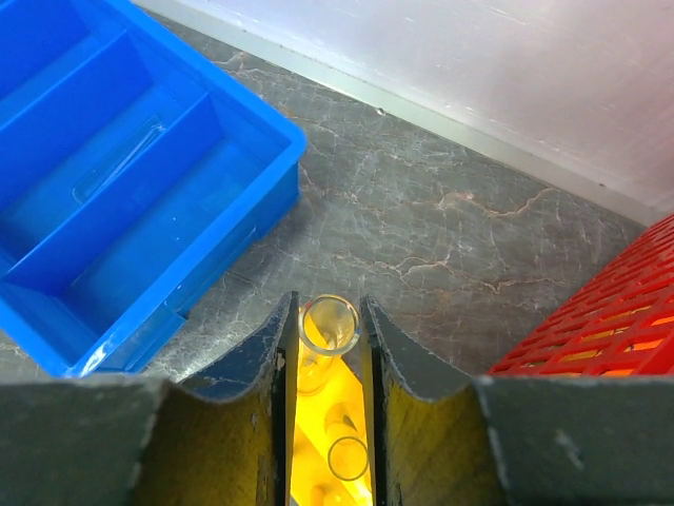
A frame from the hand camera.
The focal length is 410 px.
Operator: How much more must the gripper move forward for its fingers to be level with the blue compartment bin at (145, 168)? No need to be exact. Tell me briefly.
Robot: 15 centimetres along the approach axis.
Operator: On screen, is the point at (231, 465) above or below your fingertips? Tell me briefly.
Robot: The point at (231, 465) appears below the fingertips in the frame.
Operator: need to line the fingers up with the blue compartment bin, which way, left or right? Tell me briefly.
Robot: Left for the blue compartment bin.
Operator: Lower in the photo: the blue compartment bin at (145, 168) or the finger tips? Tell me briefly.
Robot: In the photo, the finger tips appear lower than the blue compartment bin at (145, 168).
